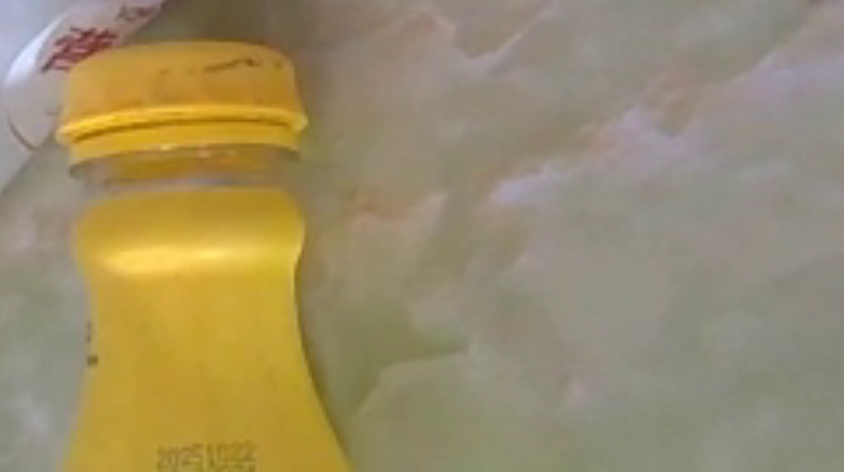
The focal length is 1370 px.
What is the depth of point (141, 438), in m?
0.22
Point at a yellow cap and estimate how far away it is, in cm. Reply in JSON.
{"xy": [138, 99], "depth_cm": 22.9}
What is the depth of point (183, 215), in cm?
22.8
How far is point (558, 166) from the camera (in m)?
0.24
